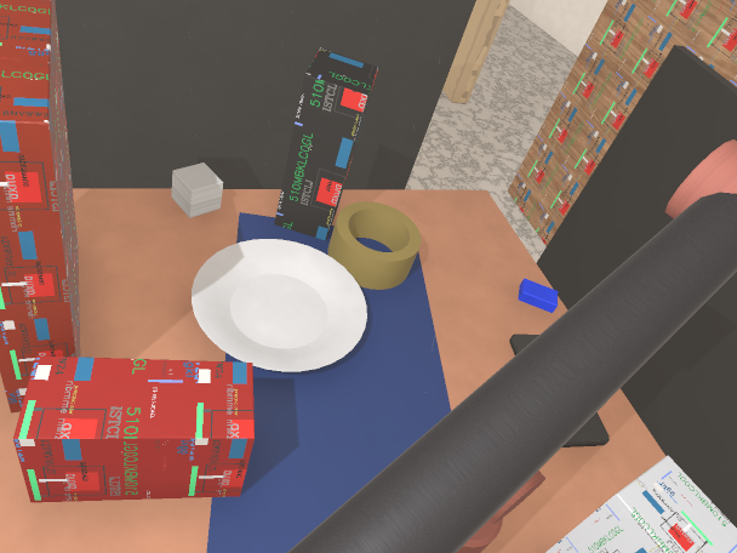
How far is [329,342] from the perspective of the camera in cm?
63.6

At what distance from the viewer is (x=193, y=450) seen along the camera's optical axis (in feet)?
1.455

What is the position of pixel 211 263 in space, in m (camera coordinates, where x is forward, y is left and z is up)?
(0.657, 0.170, 0.014)

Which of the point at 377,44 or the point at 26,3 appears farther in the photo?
the point at 377,44

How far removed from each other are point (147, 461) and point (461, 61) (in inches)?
102.13

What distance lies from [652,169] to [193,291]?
0.684 meters

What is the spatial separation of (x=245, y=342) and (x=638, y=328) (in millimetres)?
417

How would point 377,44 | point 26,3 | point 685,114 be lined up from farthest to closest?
point 377,44, point 685,114, point 26,3

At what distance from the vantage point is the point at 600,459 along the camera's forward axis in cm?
63.7

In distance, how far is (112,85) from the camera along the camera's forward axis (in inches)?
34.52

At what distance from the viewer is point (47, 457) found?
0.421 m

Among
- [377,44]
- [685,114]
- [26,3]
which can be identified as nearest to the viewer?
[26,3]

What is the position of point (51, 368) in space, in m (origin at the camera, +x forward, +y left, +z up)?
(0.440, 0.229, -0.066)

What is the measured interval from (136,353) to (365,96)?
34.0 centimetres

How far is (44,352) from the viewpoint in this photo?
1.533 ft

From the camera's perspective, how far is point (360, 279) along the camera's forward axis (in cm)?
71.4

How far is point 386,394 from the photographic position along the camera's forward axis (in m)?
0.622

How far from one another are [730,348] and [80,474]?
30.61 inches

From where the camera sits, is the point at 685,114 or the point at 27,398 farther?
the point at 685,114

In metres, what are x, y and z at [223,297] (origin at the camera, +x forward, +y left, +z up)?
(0.645, 0.154, -0.022)

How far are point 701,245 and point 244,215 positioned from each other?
0.556 metres

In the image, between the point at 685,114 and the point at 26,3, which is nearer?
the point at 26,3

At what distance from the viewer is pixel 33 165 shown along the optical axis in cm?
35.1
